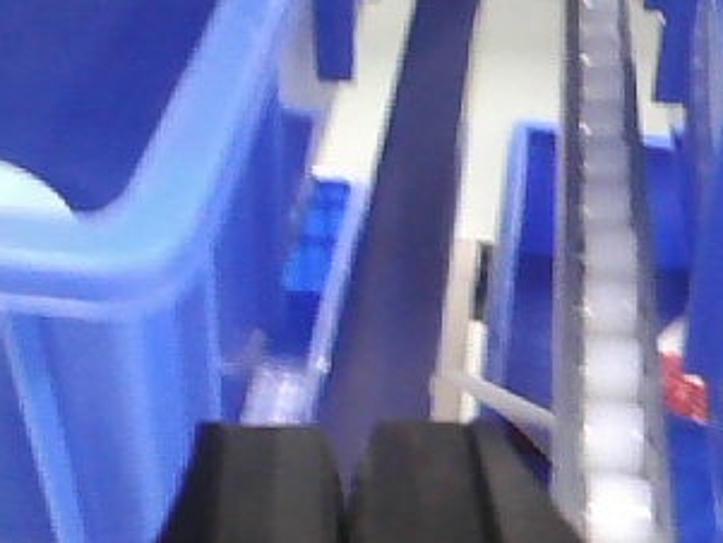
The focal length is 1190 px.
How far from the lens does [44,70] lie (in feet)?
2.12

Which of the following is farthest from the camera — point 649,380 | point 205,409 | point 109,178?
point 109,178

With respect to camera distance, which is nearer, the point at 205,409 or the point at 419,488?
the point at 419,488

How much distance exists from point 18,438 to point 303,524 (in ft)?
0.83

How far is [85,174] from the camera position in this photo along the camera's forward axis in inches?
22.46

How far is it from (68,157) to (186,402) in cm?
27.1

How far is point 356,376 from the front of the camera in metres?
0.45

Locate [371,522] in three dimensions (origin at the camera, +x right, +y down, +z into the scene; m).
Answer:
(0.001, 0.021, 0.101)

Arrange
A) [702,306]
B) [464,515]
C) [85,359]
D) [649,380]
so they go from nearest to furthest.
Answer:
[464,515], [85,359], [702,306], [649,380]

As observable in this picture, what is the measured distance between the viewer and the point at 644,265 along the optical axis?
20.28 inches

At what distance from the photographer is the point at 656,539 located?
1.363 ft

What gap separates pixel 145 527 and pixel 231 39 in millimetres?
142

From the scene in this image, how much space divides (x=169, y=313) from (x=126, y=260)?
0.05 meters

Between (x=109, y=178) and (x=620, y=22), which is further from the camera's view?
(x=620, y=22)

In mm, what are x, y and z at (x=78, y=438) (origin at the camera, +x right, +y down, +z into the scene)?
(-78, 46, 332)

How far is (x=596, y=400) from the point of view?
1.524 feet

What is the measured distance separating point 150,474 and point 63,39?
0.40 m

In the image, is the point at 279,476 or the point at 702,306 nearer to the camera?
the point at 279,476

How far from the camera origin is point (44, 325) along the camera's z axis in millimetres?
302

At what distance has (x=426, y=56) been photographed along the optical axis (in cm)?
61.9

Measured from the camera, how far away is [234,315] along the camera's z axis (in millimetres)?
392

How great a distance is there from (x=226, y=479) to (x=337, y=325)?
0.36 metres

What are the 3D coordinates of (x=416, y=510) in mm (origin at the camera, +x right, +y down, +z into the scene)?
(5, 20, 103)
